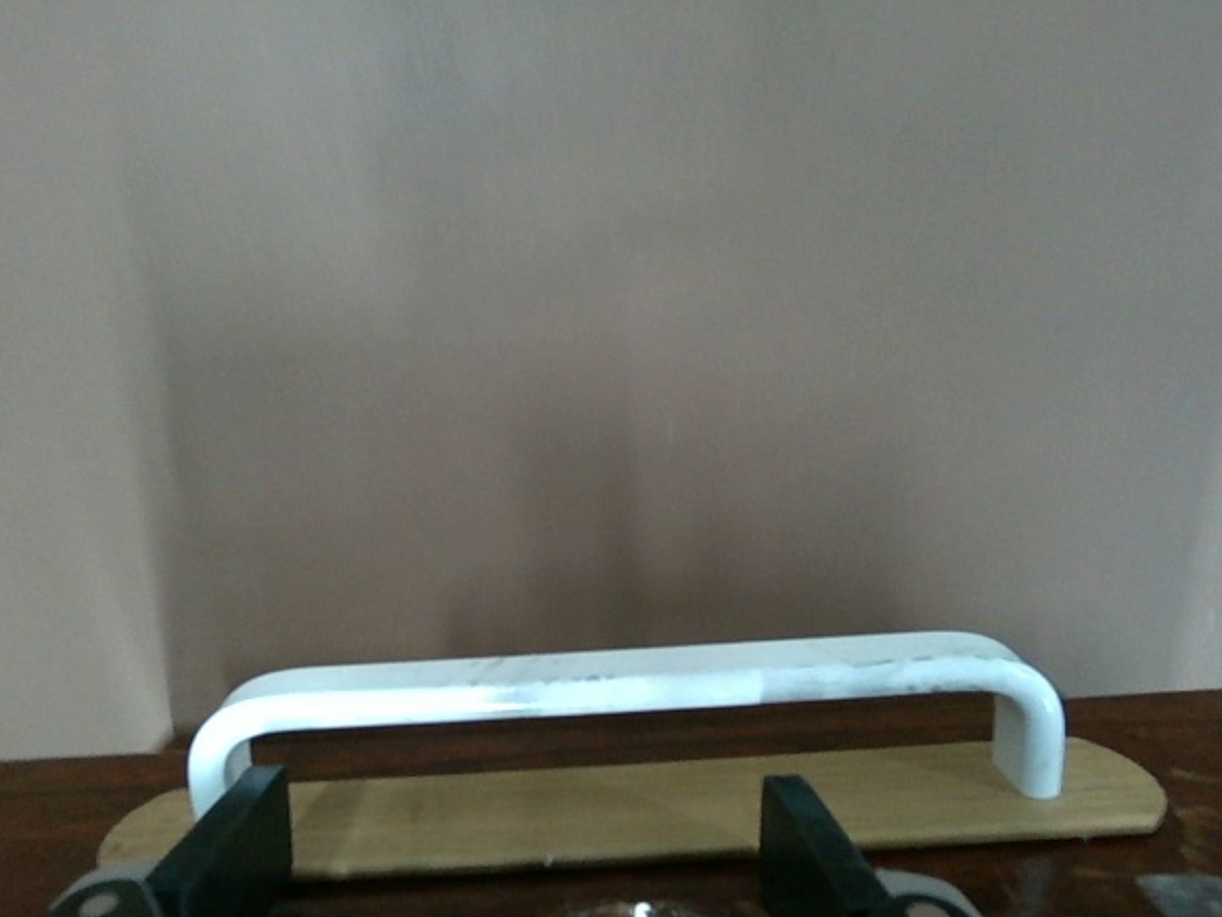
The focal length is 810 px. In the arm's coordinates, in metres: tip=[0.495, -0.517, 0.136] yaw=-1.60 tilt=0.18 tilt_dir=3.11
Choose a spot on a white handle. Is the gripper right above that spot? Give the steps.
White handle: at (635, 675)
Spot straight below the gripper: (526, 814)
Error right in the image ≈ 0.022 m
Error up in the image ≈ 0.032 m
Image right, in the arm's axes = (cos(yaw), sin(yaw)) = (cos(-1.60), sin(-1.60)) = (-0.029, -1.000)
Image up, in the arm's axes = (-sin(yaw), cos(yaw)) = (1.000, -0.029)
Move = error right × image right + error up × image up = 0.022 × (-0.029, -1.000) + 0.032 × (1.000, -0.029) = (0.031, -0.023) m
Goal = tip + move = (0.495, -0.517) + (0.031, -0.023) = (0.526, -0.540) m
Length of the move = √(0.031² + (-0.023)²) = 0.039 m
Lined up (within 0.02 m)? 0.039 ≥ 0.02, so no
